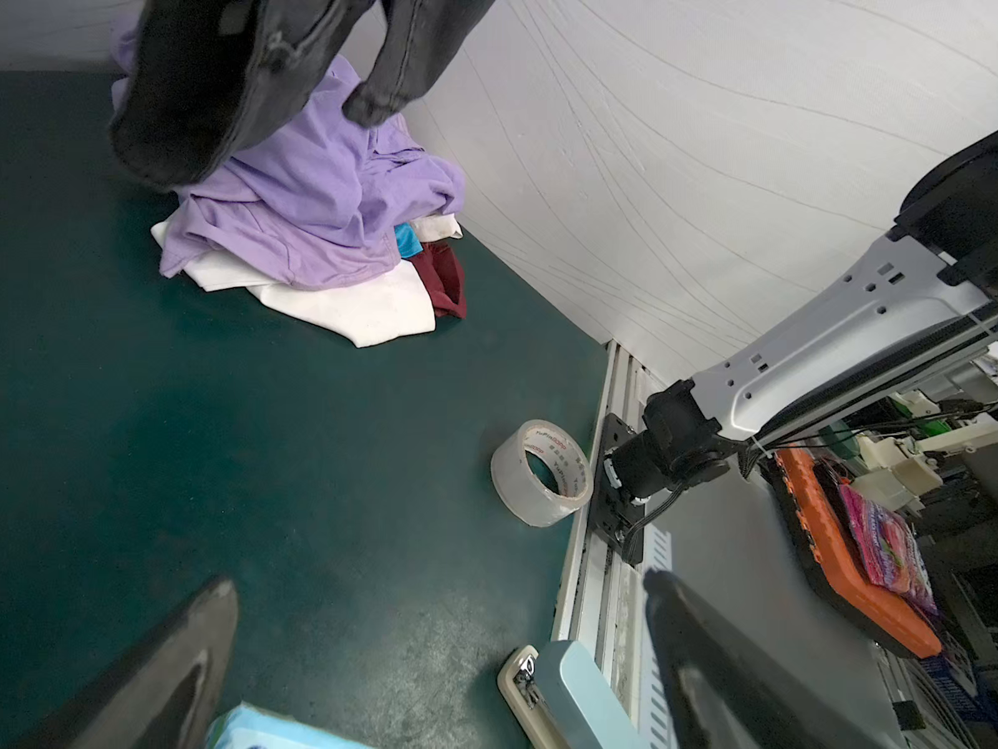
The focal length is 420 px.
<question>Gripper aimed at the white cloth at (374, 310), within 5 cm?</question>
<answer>no</answer>
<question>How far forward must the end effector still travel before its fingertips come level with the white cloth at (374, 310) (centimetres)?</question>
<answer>37.8 cm</answer>
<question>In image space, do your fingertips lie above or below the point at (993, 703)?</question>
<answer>above</answer>
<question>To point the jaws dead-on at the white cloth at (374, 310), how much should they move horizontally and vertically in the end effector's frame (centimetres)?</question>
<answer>left by 7.0 cm, down by 6.9 cm</answer>
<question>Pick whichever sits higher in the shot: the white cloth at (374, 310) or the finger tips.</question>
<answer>the white cloth at (374, 310)</answer>
